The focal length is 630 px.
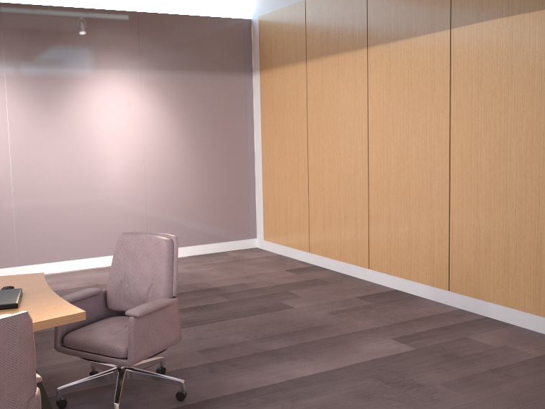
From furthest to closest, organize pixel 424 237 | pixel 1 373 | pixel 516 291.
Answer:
pixel 424 237 > pixel 516 291 > pixel 1 373

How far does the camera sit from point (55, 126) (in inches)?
279

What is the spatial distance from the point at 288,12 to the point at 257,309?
3728 mm

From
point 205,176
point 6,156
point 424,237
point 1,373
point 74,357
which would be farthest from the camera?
point 205,176

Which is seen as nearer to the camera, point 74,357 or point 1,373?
point 1,373

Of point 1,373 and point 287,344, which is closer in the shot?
point 1,373

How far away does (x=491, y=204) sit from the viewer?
5158mm

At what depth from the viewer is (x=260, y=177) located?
8.38 m

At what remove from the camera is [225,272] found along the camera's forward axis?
713 centimetres

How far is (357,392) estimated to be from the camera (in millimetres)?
3813

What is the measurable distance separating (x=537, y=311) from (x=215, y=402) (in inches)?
104

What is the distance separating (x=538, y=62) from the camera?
15.4 feet

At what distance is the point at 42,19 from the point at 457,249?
16.5ft

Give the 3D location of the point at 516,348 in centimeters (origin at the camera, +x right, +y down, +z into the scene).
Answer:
(171, 101, 454)

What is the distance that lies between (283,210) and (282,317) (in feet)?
8.89

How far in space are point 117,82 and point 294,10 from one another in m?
2.25

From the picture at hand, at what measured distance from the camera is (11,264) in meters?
6.98

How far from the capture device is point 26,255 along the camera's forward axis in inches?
278

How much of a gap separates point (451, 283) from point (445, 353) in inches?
49.3

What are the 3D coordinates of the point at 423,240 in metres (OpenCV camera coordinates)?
(1.38, 0.33, 5.85)

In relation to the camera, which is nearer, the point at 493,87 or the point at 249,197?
the point at 493,87

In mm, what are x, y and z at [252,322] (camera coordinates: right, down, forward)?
(-169, 976, 5227)

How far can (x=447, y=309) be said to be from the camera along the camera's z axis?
5.52m
